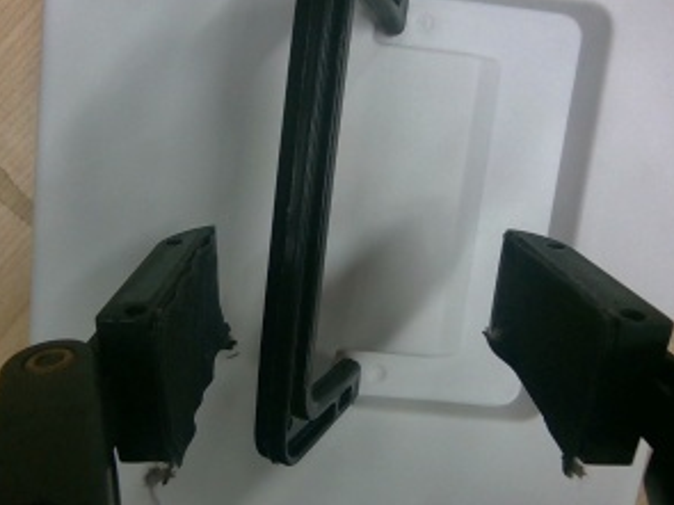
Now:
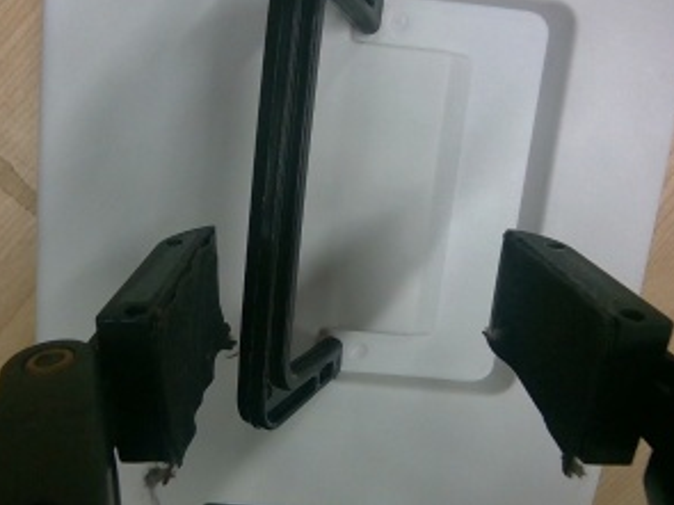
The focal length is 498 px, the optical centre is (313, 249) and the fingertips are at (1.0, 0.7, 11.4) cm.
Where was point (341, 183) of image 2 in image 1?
[362, 192]
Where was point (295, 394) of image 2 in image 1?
[315, 422]
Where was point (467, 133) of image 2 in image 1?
[495, 140]
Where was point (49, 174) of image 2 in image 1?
[46, 180]
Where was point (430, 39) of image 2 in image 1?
[457, 42]
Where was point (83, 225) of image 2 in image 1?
[82, 236]
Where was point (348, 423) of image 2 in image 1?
[365, 452]
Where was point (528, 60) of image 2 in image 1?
[561, 65]
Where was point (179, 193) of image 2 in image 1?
[185, 200]
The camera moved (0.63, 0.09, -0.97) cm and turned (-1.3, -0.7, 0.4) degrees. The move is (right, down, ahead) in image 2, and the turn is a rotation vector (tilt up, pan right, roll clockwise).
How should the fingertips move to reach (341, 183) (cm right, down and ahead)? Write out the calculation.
Same point in image 1: (362, 192)
Lens distortion: small
Without the rotation = (362, 192) rotated by (1.3, 0.7, -0.4) degrees = (368, 180)
Parallax in x = 368 - 341 = 27 px
Pixels from centre = 368 - 313 = 55 px
Depth = (focal length * move right - pixels from centre * move ahead) / parallax = (498 * 0.63 - 55 * (-0.97)) / 27 = (313.74 - (-53.35)) / 27 = 367.09 / 27 = 13.6 cm
Right of the camera = (x - centre x) * depth / focal length = (341 - 313) * 13.6 / 498 = 0.8 cm
Down from the camera = (y - centre y) * depth / focal length = (183 - 249) * 13.6 / 498 = -1.8 cm
Offset = (right, down, depth) - fingertips = (0.8, -1.8, 13.6) - (1.0, 0.7, 11.4) = (-0.2, -2.5, 2.2) cm
If I closed now, would that point be between the fingertips? no
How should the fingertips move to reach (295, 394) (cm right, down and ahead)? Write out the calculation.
Same point in image 1: (315, 422)
Lens distortion: small
Without the rotation = (315, 422) rotated by (1.3, 0.7, -0.4) degrees = (322, 409)
Parallax in x = 322 - 295 = 27 px
Pixels from centre = 322 - 313 = 9 px
Depth = (focal length * move right - pixels from centre * move ahead) / parallax = (498 * 0.63 - 9 * (-0.97)) / 27 = (313.74 - (-8.73)) / 27 = 322.47 / 27 = 11.9 cm
Right of the camera = (x - centre x) * depth / focal length = (295 - 313) * 11.9 / 498 = -0.4 cm
Down from the camera = (y - centre y) * depth / focal length = (394 - 249) * 11.9 / 498 = 3.5 cm
Offset = (right, down, depth) - fingertips = (-0.4, 3.5, 11.9) - (1.0, 0.7, 11.4) = (-1.4, 2.8, 0.5) cm
If I closed now, would that point be between the fingertips? no
